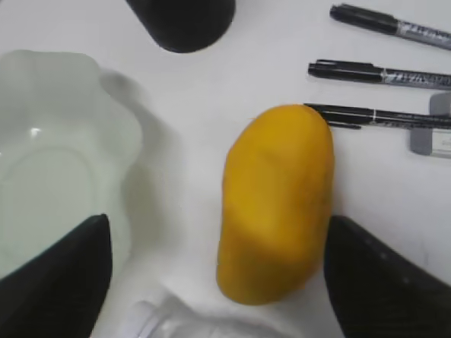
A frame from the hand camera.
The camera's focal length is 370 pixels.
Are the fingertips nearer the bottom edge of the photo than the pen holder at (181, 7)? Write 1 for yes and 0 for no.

1

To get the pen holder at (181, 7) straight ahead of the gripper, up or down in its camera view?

up

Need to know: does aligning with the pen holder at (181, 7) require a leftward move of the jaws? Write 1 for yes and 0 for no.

1

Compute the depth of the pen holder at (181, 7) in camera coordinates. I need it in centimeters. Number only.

26.1

